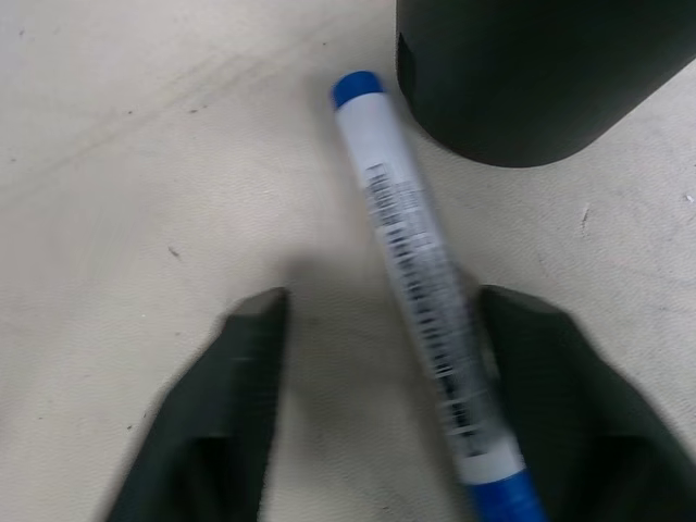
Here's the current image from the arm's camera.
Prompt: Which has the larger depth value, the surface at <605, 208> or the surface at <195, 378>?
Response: the surface at <605, 208>

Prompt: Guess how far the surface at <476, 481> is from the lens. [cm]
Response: 9.0 centimeters

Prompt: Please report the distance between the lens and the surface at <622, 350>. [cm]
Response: 10.3 centimeters

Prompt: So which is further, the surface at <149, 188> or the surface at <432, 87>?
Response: the surface at <149, 188>

